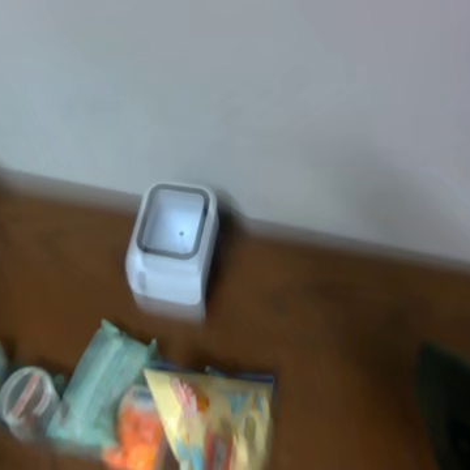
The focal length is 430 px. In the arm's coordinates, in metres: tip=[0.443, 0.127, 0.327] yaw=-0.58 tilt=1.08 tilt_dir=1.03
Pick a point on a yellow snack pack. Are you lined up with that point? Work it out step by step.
Yellow snack pack: pixel (213, 409)
Spot straight below the gripper: below the image
Gap right in the image ≈ 0.006 m
Gap up in the image ≈ 0.066 m
Image right, in the arm's axes = (cos(yaw), sin(yaw)) = (cos(-0.58), sin(-0.58)) = (0.836, -0.548)
Image up, in the arm's axes = (-sin(yaw), cos(yaw)) = (0.548, 0.836)
Move = gap right × image right + gap up × image up = 0.006 × (0.836, -0.548) + 0.066 × (0.548, 0.836) = (0.041, 0.052) m
Target = tip + move = (0.443, 0.127) + (0.041, 0.052) = (0.484, 0.179) m
Length of the move = √(0.041² + 0.052²) = 0.066 m
Lined up (within 0.02 m)? 0.066 ≥ 0.02, so no
